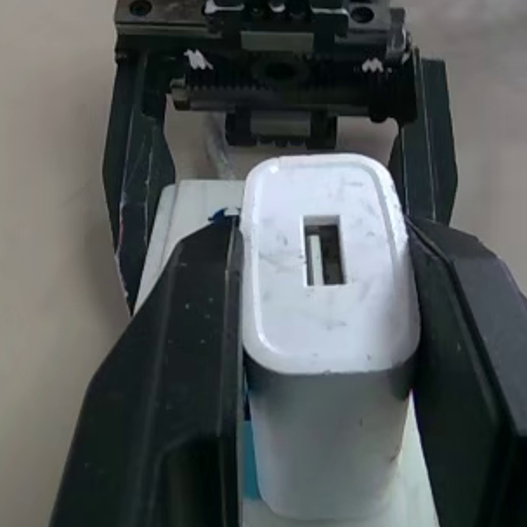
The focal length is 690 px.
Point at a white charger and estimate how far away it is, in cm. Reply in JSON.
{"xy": [325, 326], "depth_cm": 8.4}
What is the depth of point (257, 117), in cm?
20.7
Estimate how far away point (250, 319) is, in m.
0.085
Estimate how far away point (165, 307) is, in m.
0.077
